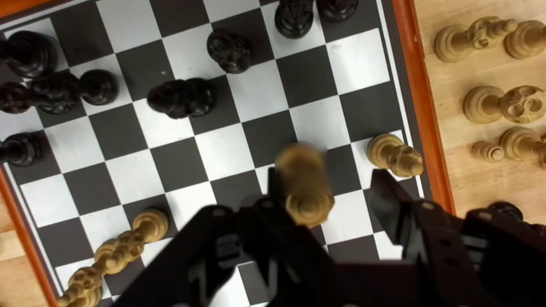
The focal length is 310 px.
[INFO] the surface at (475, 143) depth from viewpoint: 26.1 cm.
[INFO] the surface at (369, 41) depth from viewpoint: 23.3 cm.
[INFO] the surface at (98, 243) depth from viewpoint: 27.5 cm.
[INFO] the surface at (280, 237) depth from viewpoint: 9.6 cm.
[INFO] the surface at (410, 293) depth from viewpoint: 8.3 cm.
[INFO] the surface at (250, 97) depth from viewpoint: 24.6 cm.
